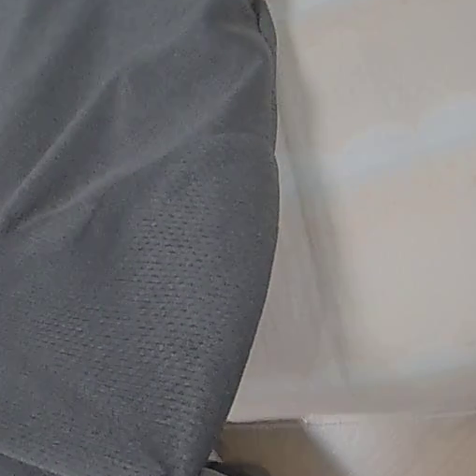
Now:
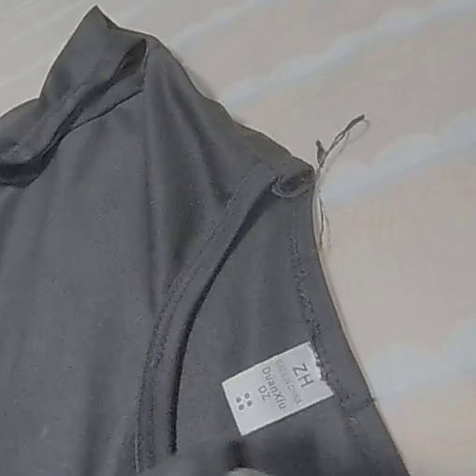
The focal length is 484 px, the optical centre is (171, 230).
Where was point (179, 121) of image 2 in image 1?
out of view
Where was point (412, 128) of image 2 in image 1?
out of view
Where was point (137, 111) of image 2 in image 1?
out of view
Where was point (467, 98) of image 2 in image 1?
out of view
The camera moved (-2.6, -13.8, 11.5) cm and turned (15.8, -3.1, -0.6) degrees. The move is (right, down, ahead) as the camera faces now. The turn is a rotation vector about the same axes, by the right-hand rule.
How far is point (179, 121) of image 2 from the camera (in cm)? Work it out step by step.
Same point in image 1: out of view, so can't triangulate
Estimated depth ≈ 23.4 cm
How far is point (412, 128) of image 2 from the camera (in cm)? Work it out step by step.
Same point in image 1: out of view, so can't triangulate
Estimated depth ≈ 18.1 cm
